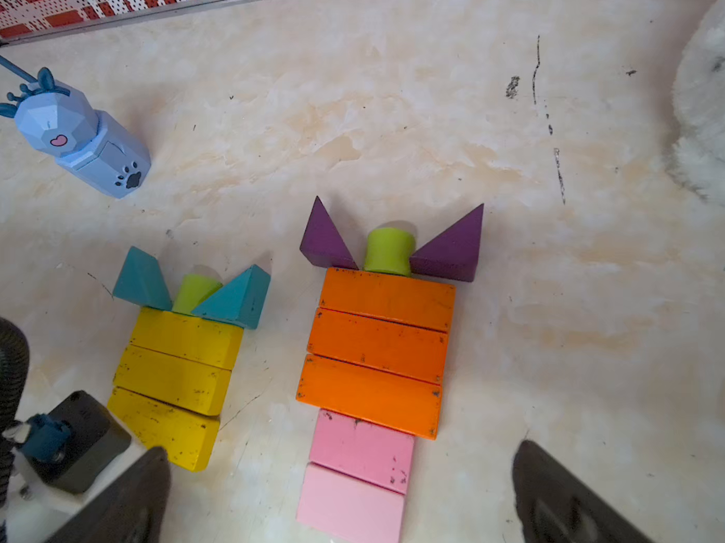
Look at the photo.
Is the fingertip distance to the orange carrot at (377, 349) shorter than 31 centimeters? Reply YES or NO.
YES
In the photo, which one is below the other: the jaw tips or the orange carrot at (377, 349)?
the jaw tips
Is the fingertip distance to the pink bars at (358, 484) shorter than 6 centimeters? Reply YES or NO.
NO
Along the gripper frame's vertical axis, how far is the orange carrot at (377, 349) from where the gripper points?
5.3 centimeters down
